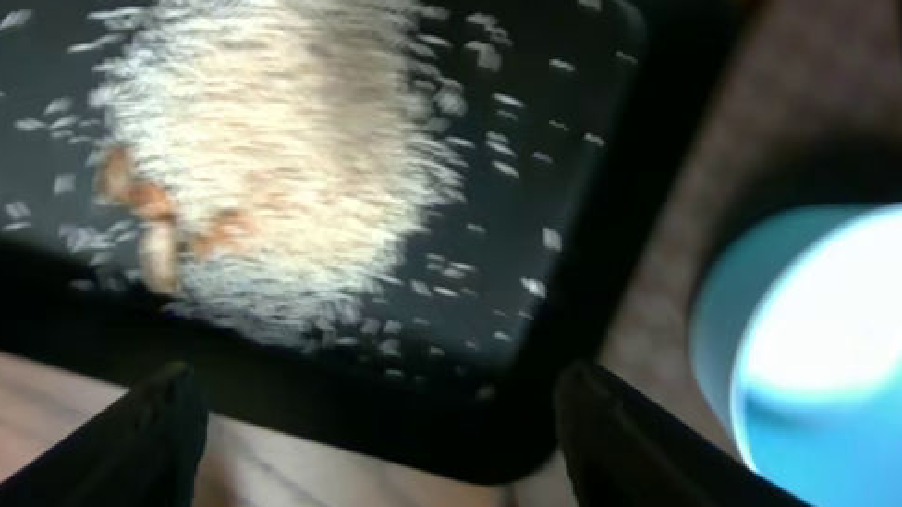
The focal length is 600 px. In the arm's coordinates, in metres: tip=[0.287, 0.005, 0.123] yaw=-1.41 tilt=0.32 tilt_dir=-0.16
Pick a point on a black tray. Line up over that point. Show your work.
Black tray: at (451, 413)
Going straight down, the gripper lands at: (336, 219)
Gap right in the image ≈ 0.045 m
Gap up in the image ≈ -0.079 m
Image right, in the arm's axes = (cos(yaw), sin(yaw)) = (cos(-1.41), sin(-1.41)) = (0.160, -0.987)
Image up, in the arm's axes = (-sin(yaw), cos(yaw)) = (0.987, 0.160)
Move = gap right × image right + gap up × image up = 0.045 × (0.160, -0.987) + (-0.079) × (0.987, 0.160) = (-0.071, -0.057) m
Goal = tip + move = (0.287, 0.005) + (-0.071, -0.057) = (0.216, -0.052) m
Length of the move = √((-0.071)² + (-0.057)²) = 0.091 m
Lined up before the move (within 0.02 m)? 0.091 ≥ 0.02, so no
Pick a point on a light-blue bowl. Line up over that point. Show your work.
Light-blue bowl: at (825, 333)
Going straight down, the gripper lands at: (336, 219)
Gap right in the image ≈ 0.203 m
Gap up in the image ≈ -0.051 m
Image right, in the arm's axes = (cos(yaw), sin(yaw)) = (cos(-1.41), sin(-1.41)) = (0.160, -0.987)
Image up, in the arm's axes = (-sin(yaw), cos(yaw)) = (0.987, 0.160)
Move = gap right × image right + gap up × image up = 0.203 × (0.160, -0.987) + (-0.051) × (0.987, 0.160) = (-0.018, -0.209) m
Goal = tip + move = (0.287, 0.005) + (-0.018, -0.209) = (0.269, -0.204) m
Length of the move = √((-0.018)² + (-0.209)²) = 0.210 m
Lined up before the move (within 0.02 m)? 0.210 ≥ 0.02, so no
